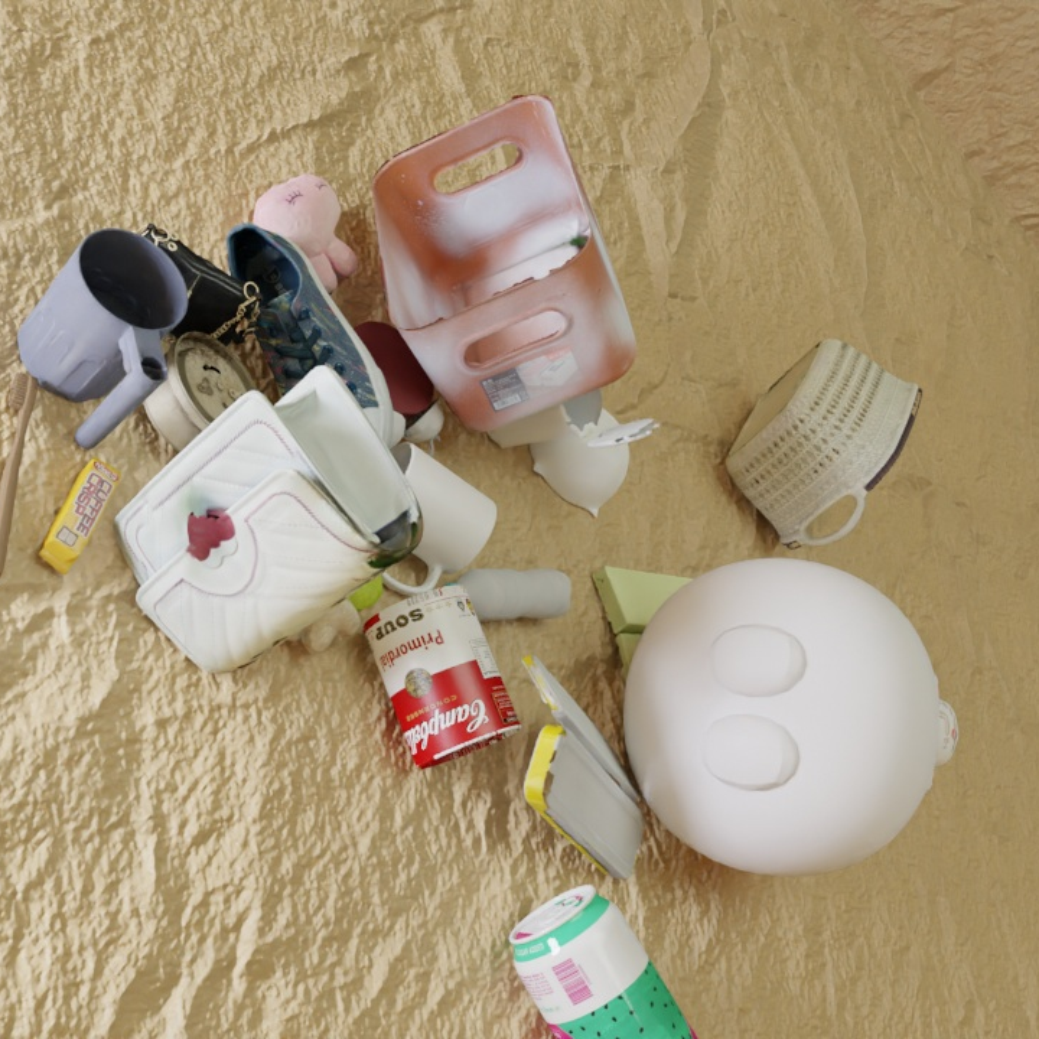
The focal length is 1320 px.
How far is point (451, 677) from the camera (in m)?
0.964
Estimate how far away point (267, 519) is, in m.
0.834
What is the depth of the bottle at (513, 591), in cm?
113.0
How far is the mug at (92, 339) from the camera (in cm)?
92.9
